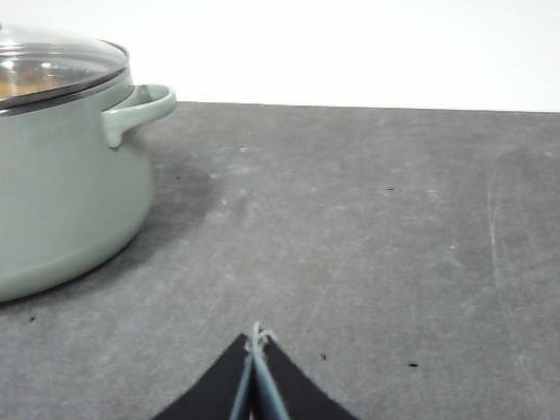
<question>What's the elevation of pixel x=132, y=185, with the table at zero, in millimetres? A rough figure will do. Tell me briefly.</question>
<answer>Its height is 61mm.</answer>
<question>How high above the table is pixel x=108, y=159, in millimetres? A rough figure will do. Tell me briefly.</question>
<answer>It's 90mm up.</answer>
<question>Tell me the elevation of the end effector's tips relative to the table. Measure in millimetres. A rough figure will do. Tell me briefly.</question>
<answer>The drop is 118mm.</answer>
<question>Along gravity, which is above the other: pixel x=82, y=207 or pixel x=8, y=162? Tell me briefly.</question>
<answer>Pixel x=8, y=162 is higher.</answer>
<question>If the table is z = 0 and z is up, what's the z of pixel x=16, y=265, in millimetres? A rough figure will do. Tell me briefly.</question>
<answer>It's 44mm up.</answer>
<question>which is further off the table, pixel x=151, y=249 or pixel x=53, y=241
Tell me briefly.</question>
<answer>It's pixel x=53, y=241.</answer>
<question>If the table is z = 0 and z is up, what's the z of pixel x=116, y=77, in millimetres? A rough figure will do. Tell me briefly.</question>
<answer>It's 136mm up.</answer>
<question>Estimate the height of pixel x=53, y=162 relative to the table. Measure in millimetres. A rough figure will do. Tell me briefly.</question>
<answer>Its height is 102mm.</answer>
